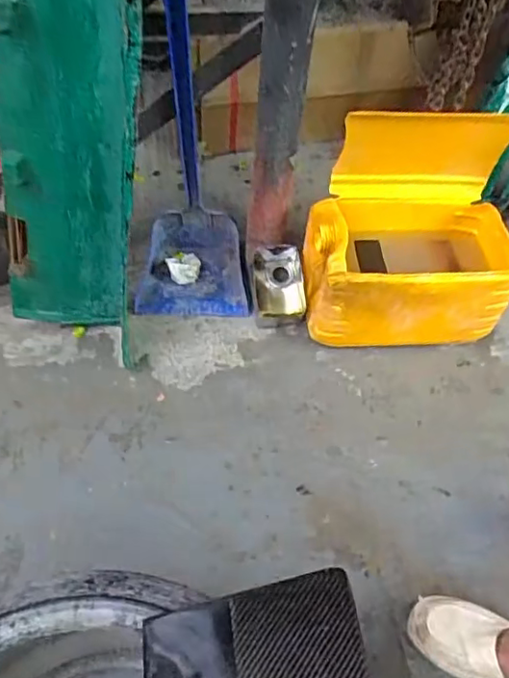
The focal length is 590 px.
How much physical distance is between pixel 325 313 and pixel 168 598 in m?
0.65

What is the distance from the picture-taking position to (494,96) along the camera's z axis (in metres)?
1.40

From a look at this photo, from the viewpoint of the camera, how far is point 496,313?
47.60 inches

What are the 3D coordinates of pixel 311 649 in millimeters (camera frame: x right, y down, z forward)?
(66, 360, 679)

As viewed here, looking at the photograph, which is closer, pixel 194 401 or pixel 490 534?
pixel 490 534

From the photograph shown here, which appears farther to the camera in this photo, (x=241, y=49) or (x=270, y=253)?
(x=270, y=253)

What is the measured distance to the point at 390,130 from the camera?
108.0 cm

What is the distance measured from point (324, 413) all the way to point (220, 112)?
3.509 feet

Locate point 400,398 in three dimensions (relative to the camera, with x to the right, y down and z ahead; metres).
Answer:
(0.303, 0.123, 1.215)

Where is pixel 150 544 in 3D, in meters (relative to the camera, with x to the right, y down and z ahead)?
(-0.174, 0.345, 0.983)

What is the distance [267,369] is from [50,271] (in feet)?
1.65

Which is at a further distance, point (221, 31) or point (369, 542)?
point (221, 31)

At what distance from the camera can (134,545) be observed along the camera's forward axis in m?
0.98

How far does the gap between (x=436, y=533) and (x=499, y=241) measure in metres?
0.66

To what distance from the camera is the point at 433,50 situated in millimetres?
1309

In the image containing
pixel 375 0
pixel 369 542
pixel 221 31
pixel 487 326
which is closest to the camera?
pixel 369 542

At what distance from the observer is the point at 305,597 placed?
710 millimetres

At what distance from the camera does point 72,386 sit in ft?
4.00

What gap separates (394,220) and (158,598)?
92.5cm

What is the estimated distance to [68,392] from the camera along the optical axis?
120.8 centimetres

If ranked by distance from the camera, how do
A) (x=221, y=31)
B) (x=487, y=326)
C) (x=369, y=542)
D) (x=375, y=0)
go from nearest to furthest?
(x=369, y=542)
(x=221, y=31)
(x=487, y=326)
(x=375, y=0)

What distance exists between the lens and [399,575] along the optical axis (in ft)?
3.18

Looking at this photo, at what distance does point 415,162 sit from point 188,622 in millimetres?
938
